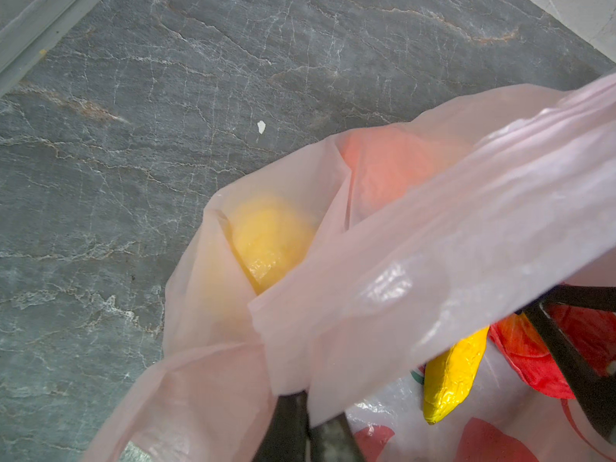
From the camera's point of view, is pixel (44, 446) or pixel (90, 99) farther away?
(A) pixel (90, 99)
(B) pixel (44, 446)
A
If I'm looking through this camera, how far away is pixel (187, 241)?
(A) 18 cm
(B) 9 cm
A
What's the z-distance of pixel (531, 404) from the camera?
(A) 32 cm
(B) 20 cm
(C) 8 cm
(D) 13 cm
B
